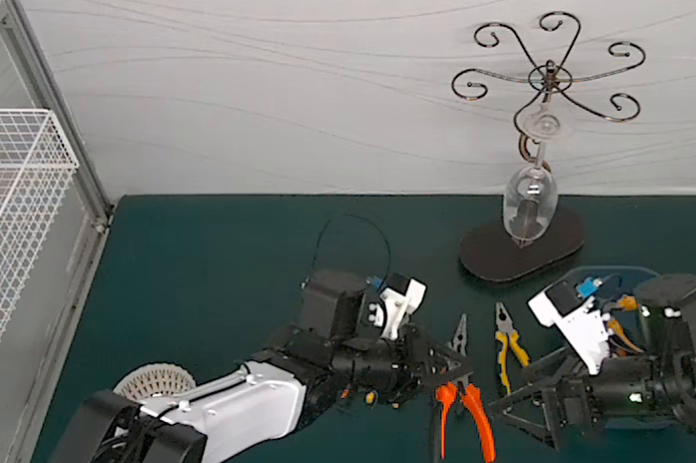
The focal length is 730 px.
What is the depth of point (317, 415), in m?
0.712
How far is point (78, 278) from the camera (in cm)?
119.8
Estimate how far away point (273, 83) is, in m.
1.101
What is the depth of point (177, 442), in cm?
49.3
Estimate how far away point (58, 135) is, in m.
0.799
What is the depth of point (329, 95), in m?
1.111
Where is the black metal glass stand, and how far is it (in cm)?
(490, 256), 115.2 cm
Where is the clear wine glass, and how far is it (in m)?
(531, 199), 0.980 m
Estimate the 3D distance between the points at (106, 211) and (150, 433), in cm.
84.0
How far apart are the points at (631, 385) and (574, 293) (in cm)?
9.8
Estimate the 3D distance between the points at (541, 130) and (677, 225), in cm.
44.4
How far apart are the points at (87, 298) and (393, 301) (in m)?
0.544
